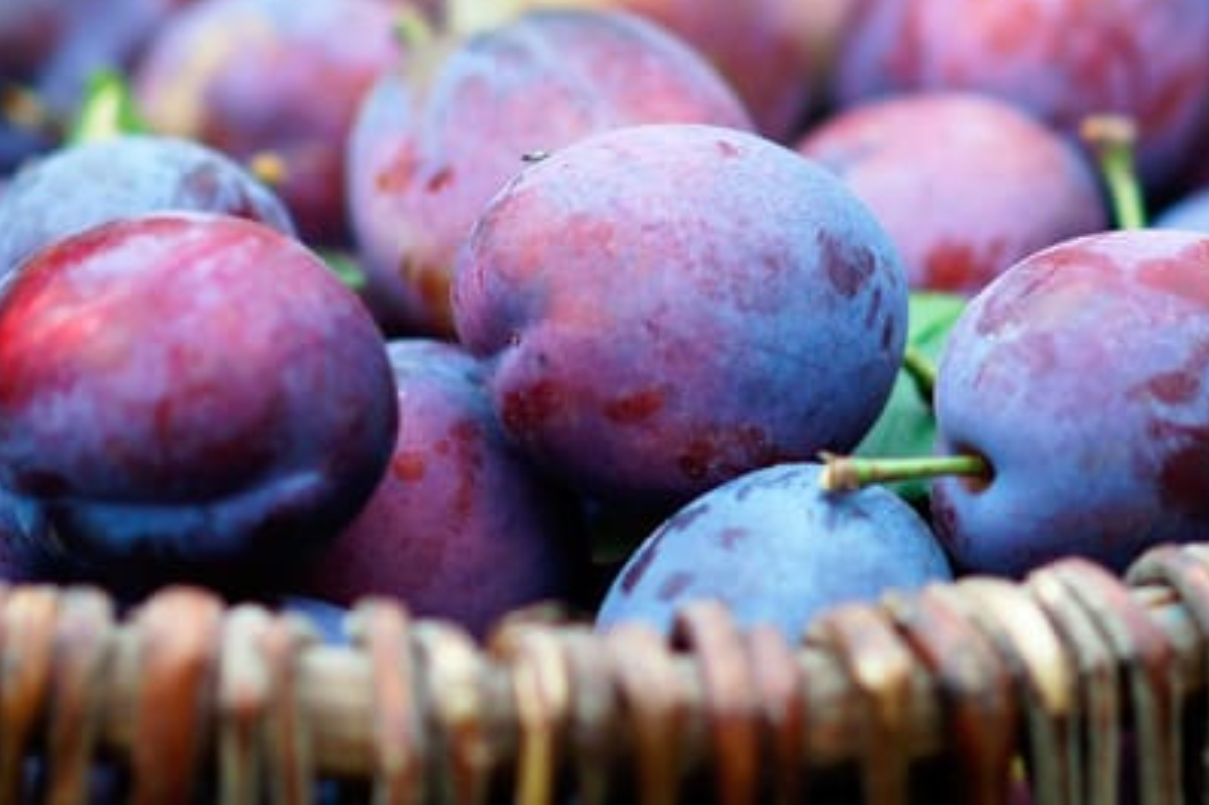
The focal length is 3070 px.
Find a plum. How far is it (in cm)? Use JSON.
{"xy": [678, 308], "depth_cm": 31.7}
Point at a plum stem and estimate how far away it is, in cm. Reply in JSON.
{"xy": [897, 469], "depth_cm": 30.6}
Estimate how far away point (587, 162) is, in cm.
32.6
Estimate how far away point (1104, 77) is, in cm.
45.4
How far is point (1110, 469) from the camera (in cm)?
30.9
